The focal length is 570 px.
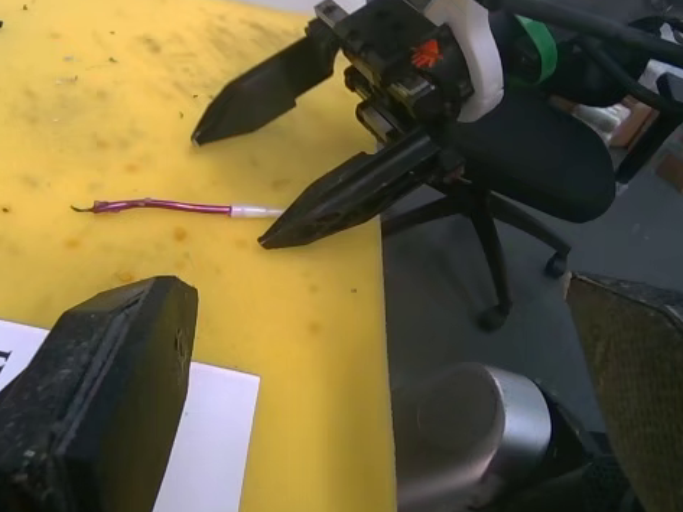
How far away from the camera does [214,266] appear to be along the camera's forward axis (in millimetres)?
214

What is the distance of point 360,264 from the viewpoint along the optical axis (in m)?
0.238

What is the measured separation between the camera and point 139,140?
0.840ft

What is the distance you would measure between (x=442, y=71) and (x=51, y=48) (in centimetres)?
21.0

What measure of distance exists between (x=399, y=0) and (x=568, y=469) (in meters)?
0.273

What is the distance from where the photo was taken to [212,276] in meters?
0.210

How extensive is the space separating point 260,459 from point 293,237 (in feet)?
0.295

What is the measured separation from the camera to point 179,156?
25.6 cm

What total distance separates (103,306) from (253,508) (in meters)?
0.101

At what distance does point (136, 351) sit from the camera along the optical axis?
0.221 feet

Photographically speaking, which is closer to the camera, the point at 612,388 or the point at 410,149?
the point at 612,388

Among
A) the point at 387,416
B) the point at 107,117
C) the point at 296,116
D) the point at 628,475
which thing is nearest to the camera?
the point at 628,475

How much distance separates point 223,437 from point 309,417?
0.033 metres

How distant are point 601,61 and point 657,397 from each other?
0.714 ft

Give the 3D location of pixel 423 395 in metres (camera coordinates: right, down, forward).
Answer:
(0.059, 0.101, 0.412)

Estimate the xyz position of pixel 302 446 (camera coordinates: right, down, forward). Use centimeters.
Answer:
(-1.2, 5.8, 17.3)

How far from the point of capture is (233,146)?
273 mm

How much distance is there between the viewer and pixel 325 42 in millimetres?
262

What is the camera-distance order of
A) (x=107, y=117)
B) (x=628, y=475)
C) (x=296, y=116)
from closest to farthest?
1. (x=628, y=475)
2. (x=107, y=117)
3. (x=296, y=116)

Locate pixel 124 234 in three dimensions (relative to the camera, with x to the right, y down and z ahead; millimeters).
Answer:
(-83, -8, 212)

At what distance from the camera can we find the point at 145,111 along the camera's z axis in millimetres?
274

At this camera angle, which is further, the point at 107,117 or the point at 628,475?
the point at 107,117

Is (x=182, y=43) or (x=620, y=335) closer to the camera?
(x=620, y=335)
